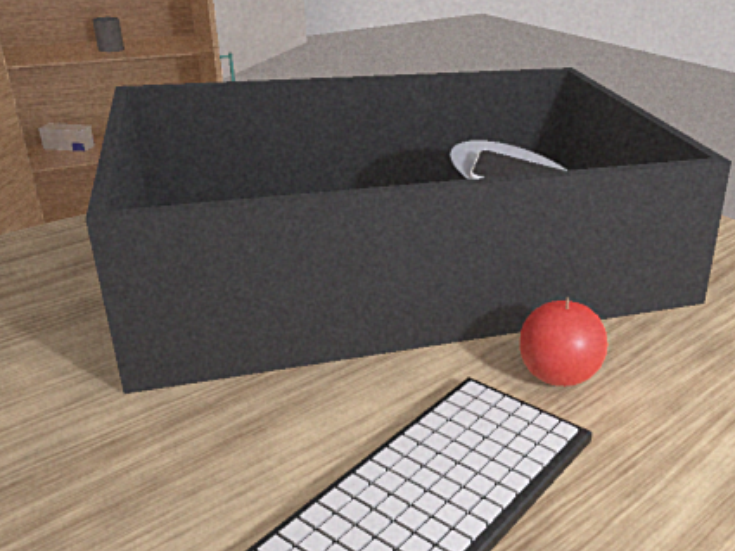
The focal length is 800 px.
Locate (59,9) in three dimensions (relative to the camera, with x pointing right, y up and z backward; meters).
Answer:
(-0.947, 0.837, -2.710)

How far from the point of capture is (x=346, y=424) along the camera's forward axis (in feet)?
2.29

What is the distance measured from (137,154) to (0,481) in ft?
1.56

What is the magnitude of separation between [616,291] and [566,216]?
4.52 inches

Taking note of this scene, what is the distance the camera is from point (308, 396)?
0.74 meters

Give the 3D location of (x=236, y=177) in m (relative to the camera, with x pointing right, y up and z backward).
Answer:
(-0.167, 0.129, -1.086)

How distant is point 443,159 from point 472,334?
1.303ft

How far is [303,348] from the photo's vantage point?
76.9 cm

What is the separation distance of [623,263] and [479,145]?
0.863 feet

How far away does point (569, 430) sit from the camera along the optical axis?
2.116ft

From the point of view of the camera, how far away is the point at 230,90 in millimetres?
1034

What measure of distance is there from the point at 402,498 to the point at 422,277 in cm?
23.5

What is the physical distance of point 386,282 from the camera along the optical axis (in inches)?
29.68

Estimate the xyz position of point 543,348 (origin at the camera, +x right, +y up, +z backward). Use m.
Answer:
(0.156, -0.065, -0.692)

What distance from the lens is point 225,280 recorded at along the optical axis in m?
0.72

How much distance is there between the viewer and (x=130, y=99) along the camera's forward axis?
101.8 centimetres

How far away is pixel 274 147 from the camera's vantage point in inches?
42.41
